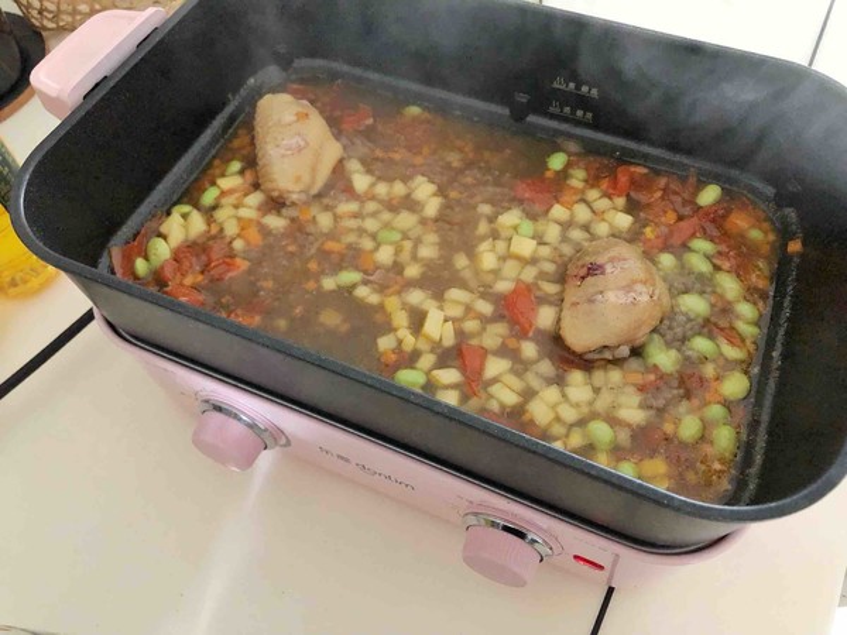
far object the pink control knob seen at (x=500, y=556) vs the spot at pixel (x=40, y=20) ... the spot at pixel (x=40, y=20)
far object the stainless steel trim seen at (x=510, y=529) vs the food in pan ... the food in pan
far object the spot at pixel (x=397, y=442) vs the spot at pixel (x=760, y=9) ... the spot at pixel (x=760, y=9)
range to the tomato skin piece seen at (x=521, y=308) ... 62 centimetres
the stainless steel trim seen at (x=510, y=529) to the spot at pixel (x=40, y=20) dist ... 51 centimetres
